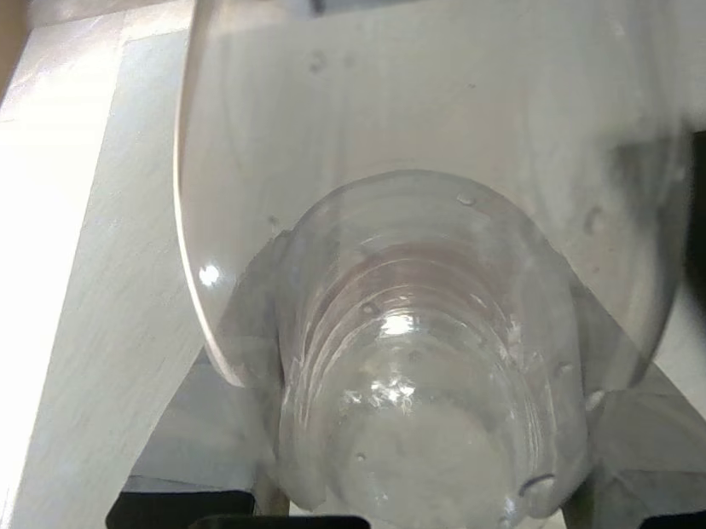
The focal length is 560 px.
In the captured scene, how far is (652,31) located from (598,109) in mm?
107

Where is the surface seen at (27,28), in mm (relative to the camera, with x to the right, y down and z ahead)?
(-1485, -1080, 2566)

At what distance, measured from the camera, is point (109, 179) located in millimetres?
443

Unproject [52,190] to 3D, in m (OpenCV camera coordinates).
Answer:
(-0.978, -0.242, 1.819)

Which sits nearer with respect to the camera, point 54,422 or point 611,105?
point 54,422

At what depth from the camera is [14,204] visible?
180.2 cm

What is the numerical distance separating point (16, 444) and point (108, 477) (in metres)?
1.199

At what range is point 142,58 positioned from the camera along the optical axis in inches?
21.53

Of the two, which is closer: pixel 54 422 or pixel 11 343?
pixel 54 422

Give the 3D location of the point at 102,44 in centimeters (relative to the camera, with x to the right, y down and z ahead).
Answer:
(-106.2, -93.6, 238.7)

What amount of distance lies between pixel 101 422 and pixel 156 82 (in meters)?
0.330

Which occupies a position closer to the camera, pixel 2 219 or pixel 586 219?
pixel 586 219

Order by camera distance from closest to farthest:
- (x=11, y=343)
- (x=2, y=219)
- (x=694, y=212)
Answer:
(x=694, y=212) → (x=11, y=343) → (x=2, y=219)

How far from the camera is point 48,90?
7.260ft

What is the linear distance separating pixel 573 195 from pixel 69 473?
1.142ft

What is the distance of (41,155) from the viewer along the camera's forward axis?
195.0 cm

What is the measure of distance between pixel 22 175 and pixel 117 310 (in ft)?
6.041

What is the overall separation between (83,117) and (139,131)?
5.992 ft

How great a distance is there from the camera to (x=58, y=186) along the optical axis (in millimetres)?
1827

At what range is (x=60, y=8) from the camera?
2.674 m

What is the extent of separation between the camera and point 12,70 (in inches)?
91.90

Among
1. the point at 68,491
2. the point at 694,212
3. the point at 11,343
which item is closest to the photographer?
the point at 68,491

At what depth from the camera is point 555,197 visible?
36.8cm
